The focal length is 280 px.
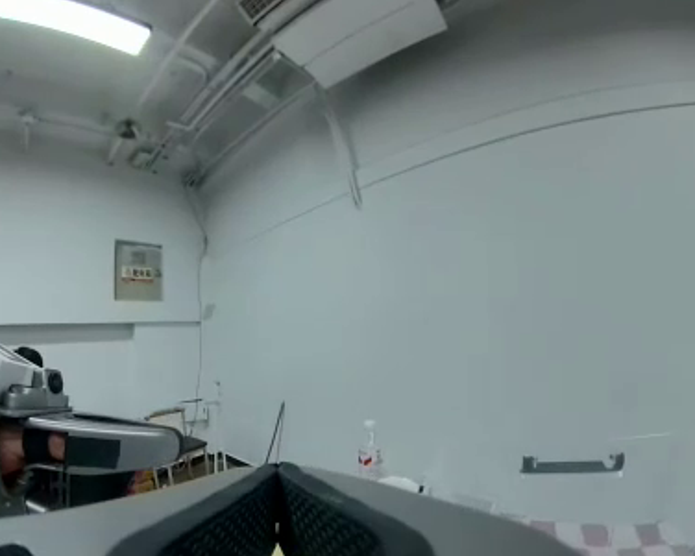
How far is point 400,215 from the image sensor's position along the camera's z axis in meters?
1.664

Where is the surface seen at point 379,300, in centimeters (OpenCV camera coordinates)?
(19.1, 12.7, 165.5)

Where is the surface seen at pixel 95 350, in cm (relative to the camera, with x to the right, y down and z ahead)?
(-203.5, 52.3, 163.6)

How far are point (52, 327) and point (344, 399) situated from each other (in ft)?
7.579

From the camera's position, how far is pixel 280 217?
7.060 ft

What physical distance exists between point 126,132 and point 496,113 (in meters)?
2.382

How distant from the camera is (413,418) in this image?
4.742ft

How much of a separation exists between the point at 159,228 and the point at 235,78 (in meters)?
1.510

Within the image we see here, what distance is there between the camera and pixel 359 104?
189.2cm

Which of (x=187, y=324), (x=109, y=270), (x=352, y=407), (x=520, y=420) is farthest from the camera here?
(x=187, y=324)

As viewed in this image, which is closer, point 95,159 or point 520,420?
point 520,420

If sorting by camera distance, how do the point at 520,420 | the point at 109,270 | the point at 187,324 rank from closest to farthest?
the point at 520,420, the point at 109,270, the point at 187,324

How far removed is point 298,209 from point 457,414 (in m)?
1.685

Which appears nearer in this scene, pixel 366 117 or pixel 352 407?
pixel 352 407

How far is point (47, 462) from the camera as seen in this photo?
0.275ft

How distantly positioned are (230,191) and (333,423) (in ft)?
7.413

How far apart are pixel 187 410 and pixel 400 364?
203.2 cm

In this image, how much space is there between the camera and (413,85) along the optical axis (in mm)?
1696

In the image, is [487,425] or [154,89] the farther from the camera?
[154,89]

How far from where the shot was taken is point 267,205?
2.248 m

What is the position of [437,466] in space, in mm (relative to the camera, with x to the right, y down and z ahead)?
(537, 991, 1324)

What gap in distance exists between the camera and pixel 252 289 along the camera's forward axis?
2.227 meters

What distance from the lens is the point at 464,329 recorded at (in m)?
1.399
